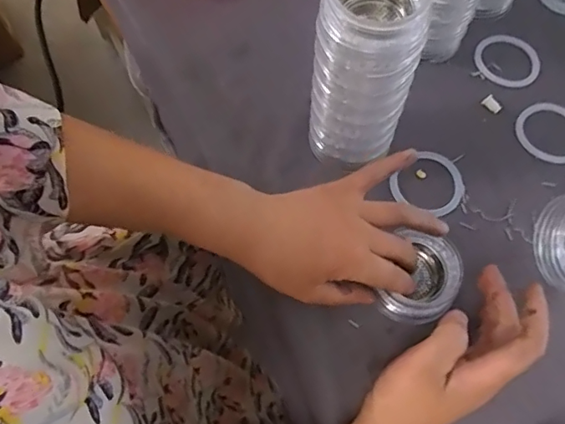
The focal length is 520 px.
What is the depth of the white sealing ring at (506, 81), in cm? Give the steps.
Endpoints: (473, 61), (540, 61)
Physical size: about 6.2 cm
Apparent size = 540 - 473 = 67 px
Depth = focal length * physical size / apparent size = 520 * 6.2 / 67 = 48.1 cm
